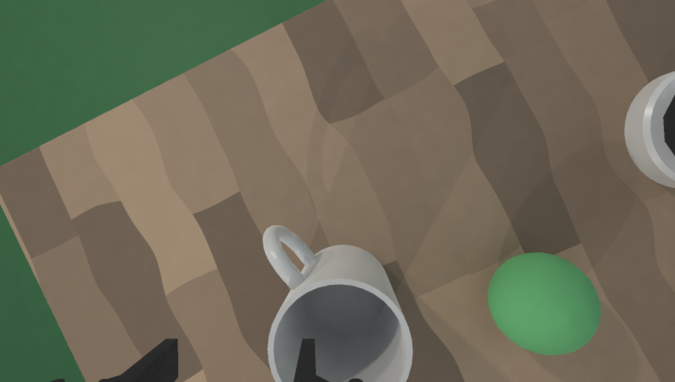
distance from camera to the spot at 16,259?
40.6 inches

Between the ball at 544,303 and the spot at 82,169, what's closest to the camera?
the ball at 544,303

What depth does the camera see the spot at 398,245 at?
11.0 inches

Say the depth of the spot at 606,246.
10.8 inches

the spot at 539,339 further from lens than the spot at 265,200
nope

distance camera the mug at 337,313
11.0 inches

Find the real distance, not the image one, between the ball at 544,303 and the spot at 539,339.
0.9 inches

